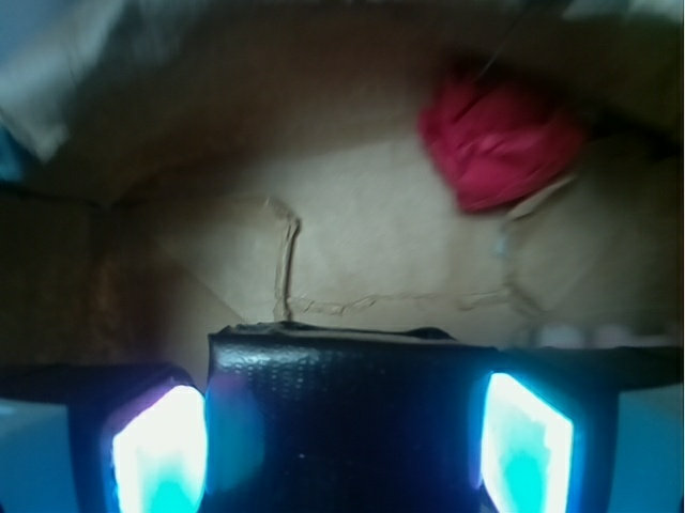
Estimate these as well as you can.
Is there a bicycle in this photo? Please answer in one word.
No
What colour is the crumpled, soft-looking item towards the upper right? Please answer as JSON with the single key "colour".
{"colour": "red"}
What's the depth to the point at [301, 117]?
16.5 centimeters
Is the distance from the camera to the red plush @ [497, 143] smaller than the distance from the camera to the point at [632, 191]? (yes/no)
yes
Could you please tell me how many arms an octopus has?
An octopus has eight arms.
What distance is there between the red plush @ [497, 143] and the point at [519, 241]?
5.4 centimeters
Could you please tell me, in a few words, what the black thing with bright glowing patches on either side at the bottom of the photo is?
Part of a gripper
